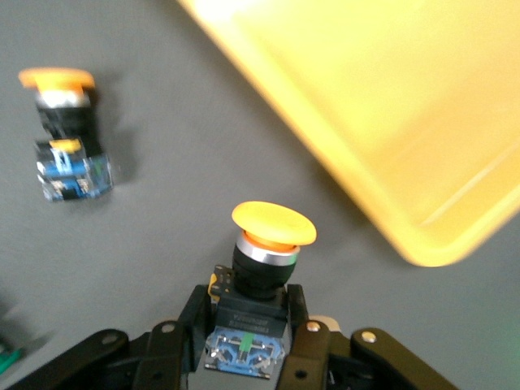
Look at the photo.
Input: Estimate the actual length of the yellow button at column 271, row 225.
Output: 1.5 in
